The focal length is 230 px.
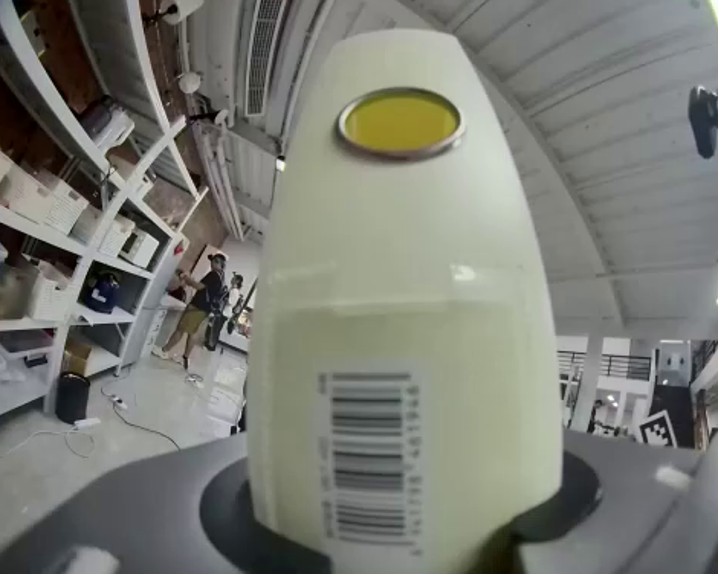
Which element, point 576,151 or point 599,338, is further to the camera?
point 599,338

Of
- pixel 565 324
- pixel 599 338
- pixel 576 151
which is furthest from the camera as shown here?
pixel 565 324

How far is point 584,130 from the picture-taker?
0.908 metres

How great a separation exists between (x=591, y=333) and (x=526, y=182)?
2.973m

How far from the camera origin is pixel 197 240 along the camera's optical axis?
4.039 metres

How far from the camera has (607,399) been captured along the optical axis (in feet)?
14.990

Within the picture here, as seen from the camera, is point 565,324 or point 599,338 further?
point 565,324

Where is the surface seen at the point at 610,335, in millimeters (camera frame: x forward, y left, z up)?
(2222, -3835, -695)

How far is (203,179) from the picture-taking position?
3.127m

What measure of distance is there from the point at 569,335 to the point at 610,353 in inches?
234.30

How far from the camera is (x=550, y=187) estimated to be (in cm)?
143.8

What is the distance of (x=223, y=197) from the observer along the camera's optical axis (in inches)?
139.88

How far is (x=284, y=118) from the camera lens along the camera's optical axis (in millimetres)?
2124

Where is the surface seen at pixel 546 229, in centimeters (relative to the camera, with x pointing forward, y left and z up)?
(183.1, -185.8, 62.4)

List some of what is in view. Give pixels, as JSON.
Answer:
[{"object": "folder", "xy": [401, 298]}]

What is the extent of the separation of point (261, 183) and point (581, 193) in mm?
4170

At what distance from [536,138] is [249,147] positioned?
321.3 centimetres

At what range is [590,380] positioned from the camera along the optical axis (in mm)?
2222
